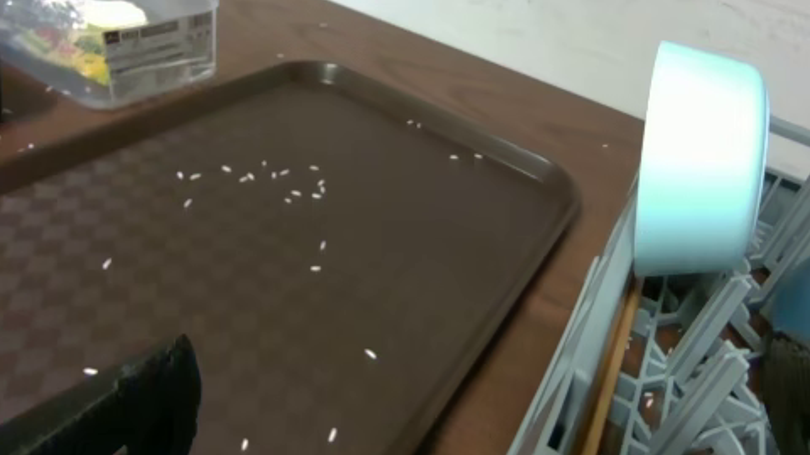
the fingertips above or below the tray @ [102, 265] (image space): below
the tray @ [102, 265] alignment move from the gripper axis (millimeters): left by 207, then down by 93
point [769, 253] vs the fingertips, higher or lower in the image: higher
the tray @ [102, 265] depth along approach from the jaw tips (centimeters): 17
